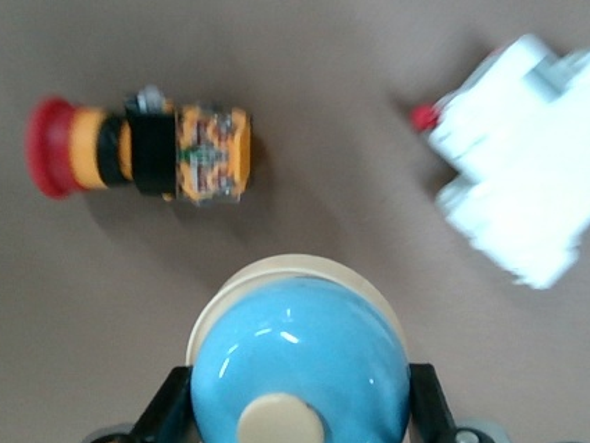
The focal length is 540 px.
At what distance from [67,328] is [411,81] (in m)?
0.185

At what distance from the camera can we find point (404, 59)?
0.205 m

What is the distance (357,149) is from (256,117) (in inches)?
1.70

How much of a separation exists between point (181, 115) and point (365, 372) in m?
0.115

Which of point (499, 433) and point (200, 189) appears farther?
point (499, 433)

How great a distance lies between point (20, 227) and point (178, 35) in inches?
4.30

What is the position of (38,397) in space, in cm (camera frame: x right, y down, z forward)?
(-11.7, 8.1, 26.0)

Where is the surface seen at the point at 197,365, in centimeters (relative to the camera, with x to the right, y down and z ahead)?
(-2.4, 3.6, 14.0)

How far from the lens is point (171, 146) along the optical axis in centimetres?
19.6

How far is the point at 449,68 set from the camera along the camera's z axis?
204 millimetres

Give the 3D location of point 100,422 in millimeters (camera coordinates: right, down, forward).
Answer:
(-89, 92, 258)

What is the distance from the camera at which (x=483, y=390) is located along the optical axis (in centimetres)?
23.0

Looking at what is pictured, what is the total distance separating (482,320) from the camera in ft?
0.733

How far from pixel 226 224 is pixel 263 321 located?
10.2 centimetres

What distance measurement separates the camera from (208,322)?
0.488 feet

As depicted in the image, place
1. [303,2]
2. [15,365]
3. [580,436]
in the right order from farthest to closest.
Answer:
[15,365] → [580,436] → [303,2]

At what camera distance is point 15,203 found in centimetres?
24.1

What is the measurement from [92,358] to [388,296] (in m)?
0.136

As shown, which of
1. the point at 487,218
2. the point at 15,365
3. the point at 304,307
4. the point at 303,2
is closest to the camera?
the point at 304,307

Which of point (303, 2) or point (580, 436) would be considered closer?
point (303, 2)

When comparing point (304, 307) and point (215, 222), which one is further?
point (215, 222)

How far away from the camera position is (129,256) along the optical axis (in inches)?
9.40

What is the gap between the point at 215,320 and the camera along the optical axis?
0.144 meters
